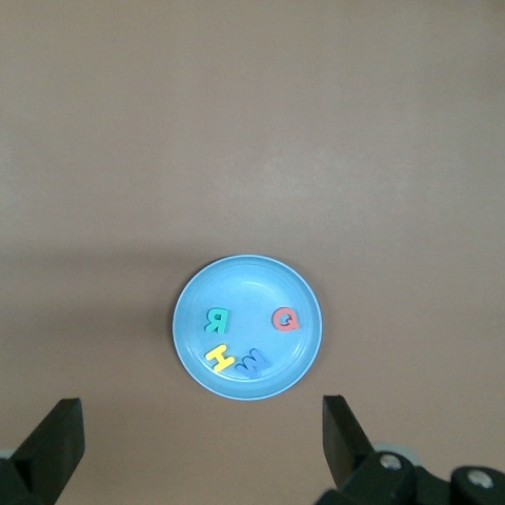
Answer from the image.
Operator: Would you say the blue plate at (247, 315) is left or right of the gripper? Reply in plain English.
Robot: The blue plate is positioned to the gripper's right.
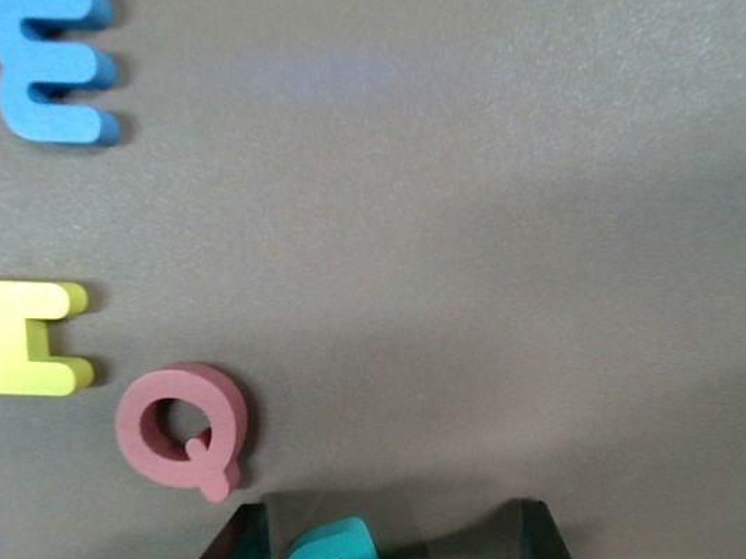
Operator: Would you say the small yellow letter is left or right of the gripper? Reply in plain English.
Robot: The small yellow letter is positioned to the gripper's left.
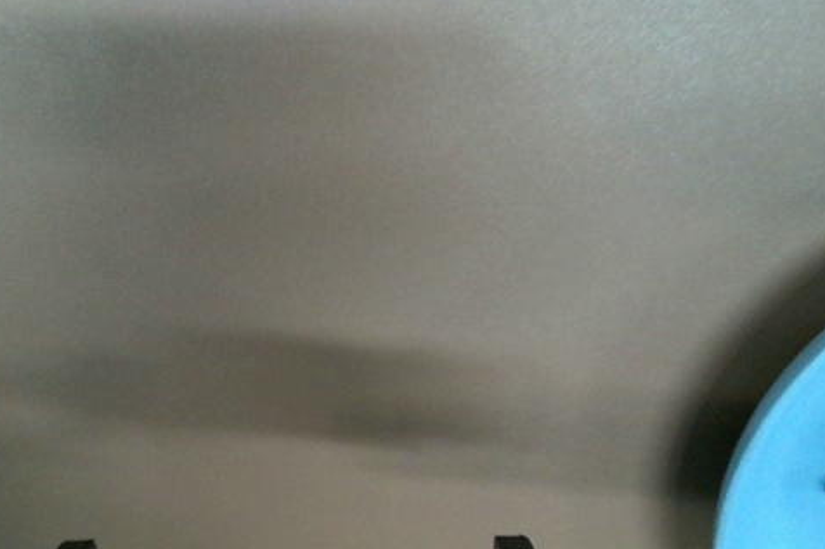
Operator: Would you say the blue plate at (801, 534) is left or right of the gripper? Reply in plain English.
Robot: The blue plate is positioned to the gripper's right.
